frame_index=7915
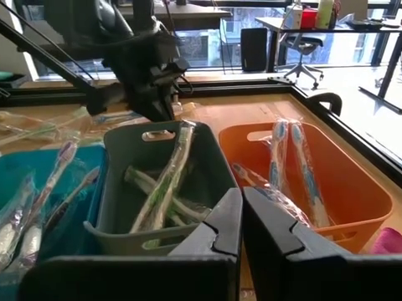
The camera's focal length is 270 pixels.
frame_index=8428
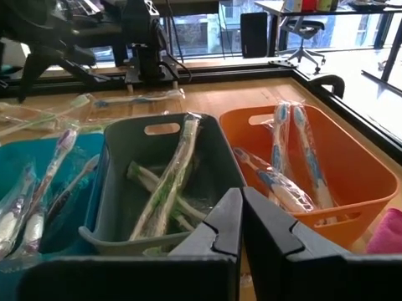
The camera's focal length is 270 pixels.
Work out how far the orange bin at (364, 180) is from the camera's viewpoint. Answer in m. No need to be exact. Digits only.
0.3
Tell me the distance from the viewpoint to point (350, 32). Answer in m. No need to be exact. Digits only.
3.5
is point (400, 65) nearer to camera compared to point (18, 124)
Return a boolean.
false
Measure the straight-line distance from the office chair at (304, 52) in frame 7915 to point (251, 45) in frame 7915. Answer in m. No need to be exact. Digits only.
0.7
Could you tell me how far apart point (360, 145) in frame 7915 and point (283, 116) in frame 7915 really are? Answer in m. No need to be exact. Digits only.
0.2
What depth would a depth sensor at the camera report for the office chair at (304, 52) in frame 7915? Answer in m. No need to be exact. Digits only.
3.3
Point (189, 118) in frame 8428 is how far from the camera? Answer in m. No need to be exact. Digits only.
0.4
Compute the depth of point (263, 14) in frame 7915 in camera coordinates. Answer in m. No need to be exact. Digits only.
3.3
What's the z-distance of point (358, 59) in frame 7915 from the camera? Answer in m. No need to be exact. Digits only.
3.7
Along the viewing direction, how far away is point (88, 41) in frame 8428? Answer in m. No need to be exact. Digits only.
1.0
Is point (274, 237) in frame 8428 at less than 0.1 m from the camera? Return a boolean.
true
